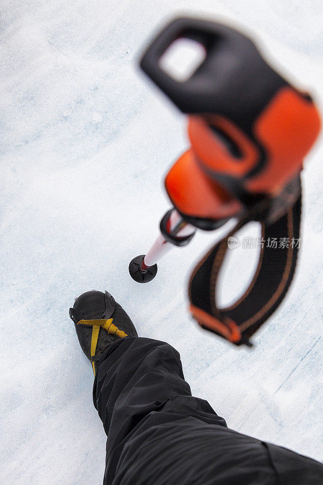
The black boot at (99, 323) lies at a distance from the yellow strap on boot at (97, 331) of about 17 millimetres.
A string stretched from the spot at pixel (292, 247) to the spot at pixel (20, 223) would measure 623 millimetres.
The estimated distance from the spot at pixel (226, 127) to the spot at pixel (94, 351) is 630 millimetres.
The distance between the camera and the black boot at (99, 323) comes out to 967 millimetres.
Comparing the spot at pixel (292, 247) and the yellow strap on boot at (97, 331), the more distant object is the yellow strap on boot at (97, 331).
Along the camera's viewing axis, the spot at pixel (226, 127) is 419 millimetres out.
